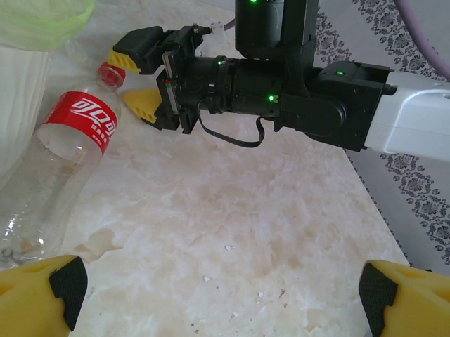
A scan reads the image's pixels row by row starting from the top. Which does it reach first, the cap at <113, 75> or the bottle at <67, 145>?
The cap.
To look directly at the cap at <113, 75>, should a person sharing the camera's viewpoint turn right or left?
Left.
